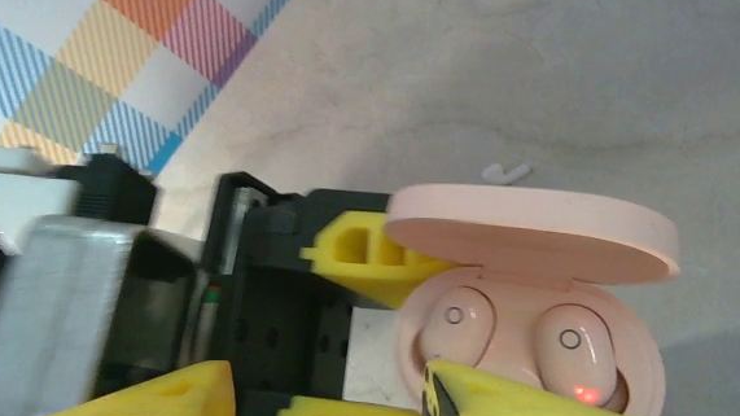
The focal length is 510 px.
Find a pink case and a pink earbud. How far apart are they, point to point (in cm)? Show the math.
Pink case: at (534, 249), depth: about 10.4 cm
Pink earbud: at (574, 346), depth: about 10.4 cm
Gap in the image plane: about 2.2 cm
Depth gap = 10.4 - 10.4 = 0.0 cm
Total distance = sqrt(gap in the image plane^2 + depth gap^2) = sqrt(2.2^2 + 0.0^2) = 2.2 cm
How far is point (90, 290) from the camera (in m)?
0.093
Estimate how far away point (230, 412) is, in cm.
9.0
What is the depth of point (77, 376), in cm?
8.8
